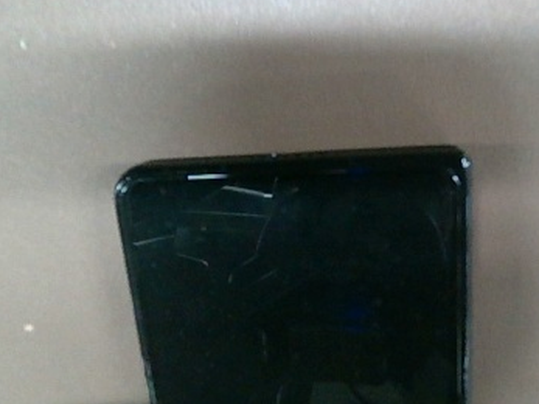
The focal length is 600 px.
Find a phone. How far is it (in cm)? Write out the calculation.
Location: (300, 280)
Edges: (146, 375), (468, 375)
Span in pixels = 468 - 146 = 322 px
Physical span ≈ 7.0 cm
Distance from the camera = focal length * physical span / span in pixels = 600 * 7.0 / 322 = 13.0 cm
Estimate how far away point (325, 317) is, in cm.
12.6
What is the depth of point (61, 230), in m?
0.132
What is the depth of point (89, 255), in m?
0.134
